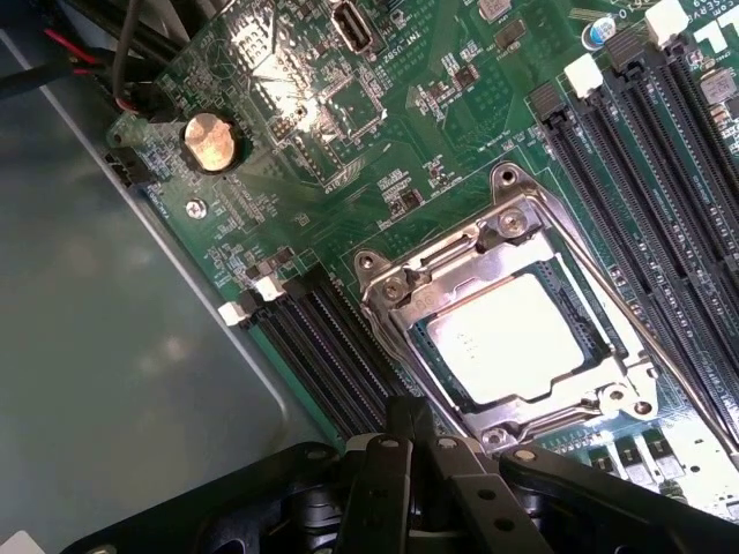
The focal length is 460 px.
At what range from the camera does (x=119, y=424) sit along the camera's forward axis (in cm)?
13.1

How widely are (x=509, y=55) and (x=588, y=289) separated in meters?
0.07

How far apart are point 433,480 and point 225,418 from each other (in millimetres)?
91

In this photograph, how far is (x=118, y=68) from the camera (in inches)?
5.19

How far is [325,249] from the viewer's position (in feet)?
0.55

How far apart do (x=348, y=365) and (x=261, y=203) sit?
70 mm

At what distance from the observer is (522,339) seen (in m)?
0.15

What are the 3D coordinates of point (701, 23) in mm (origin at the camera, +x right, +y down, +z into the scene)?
(86, -67, 117)

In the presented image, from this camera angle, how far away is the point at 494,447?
0.17 m

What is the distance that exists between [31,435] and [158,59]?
0.426 ft

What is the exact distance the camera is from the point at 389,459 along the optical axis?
99mm

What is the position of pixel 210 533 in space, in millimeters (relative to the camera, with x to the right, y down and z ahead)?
(-28, 44, 79)

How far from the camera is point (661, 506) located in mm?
81

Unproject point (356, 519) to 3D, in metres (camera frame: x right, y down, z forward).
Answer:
(-0.002, 0.040, 0.076)

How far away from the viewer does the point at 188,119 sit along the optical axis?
162 mm

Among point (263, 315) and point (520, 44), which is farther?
point (263, 315)

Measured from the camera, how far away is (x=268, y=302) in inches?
6.42

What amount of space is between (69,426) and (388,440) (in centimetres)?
8.5

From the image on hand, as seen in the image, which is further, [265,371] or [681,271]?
[265,371]

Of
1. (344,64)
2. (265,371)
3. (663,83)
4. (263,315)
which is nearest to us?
(663,83)

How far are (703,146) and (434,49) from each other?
8.0cm

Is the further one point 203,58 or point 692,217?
point 203,58

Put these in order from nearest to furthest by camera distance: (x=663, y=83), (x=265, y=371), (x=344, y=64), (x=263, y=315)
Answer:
(x=663, y=83) < (x=344, y=64) < (x=263, y=315) < (x=265, y=371)
